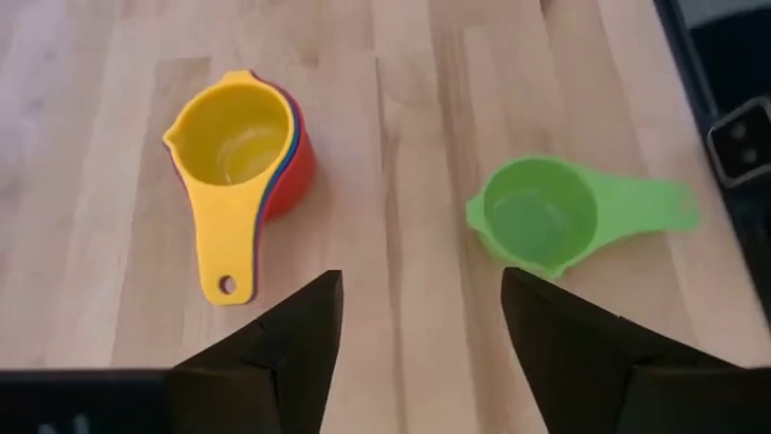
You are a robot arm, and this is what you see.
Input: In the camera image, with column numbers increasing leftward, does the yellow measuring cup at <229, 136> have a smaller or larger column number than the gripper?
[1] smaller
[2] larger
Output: 2
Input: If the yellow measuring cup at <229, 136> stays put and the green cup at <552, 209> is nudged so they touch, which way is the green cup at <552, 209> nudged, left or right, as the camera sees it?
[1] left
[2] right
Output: 1
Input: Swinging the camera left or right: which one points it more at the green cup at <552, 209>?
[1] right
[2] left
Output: 1
